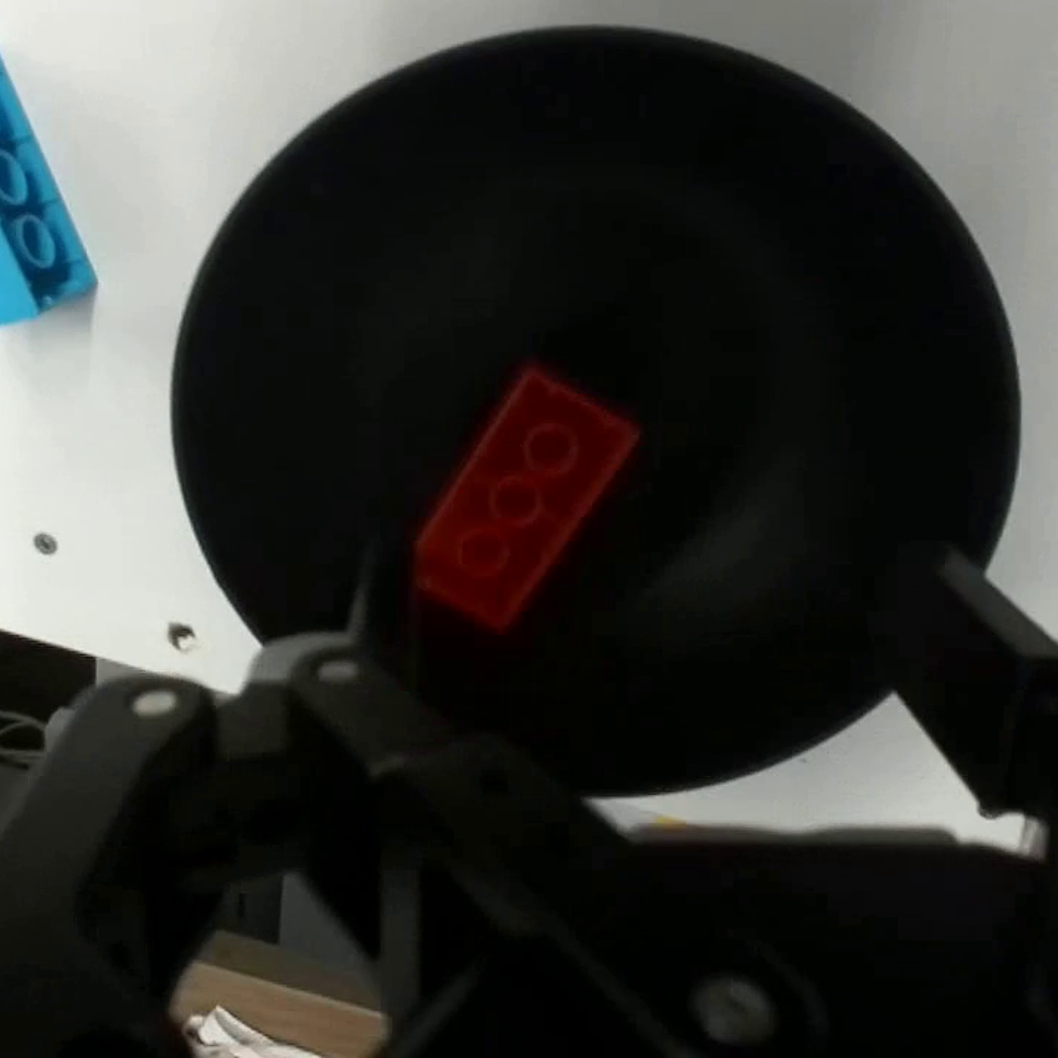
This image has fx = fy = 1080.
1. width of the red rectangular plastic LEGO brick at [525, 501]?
about 3.2 centimetres
